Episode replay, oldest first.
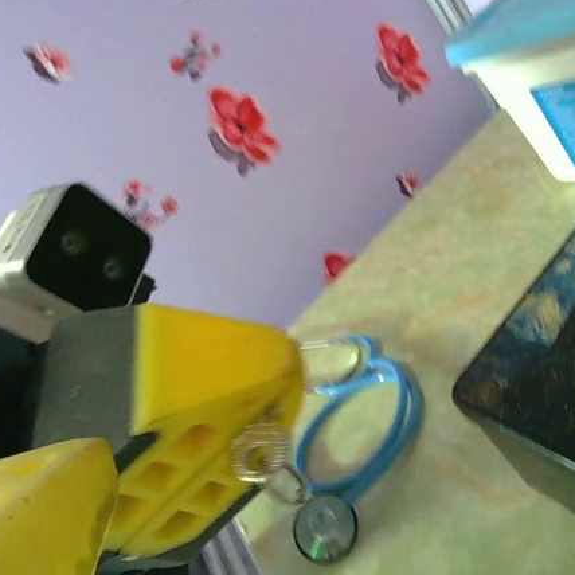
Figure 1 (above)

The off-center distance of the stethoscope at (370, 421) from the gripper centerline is 1.2 centimeters right.
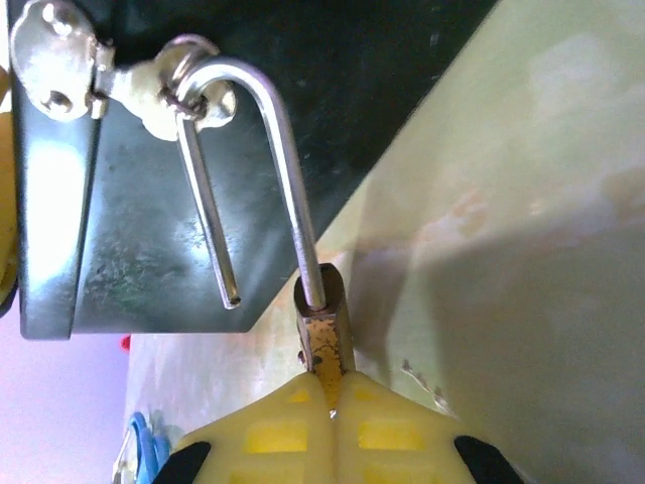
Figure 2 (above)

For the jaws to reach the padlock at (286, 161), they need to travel 0.9 centimeters left, 5.4 centimeters up and 0.8 centimeters forward.
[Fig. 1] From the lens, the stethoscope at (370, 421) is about 44.4 centimeters away.
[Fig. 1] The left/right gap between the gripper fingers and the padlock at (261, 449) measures 2.5 centimeters left.
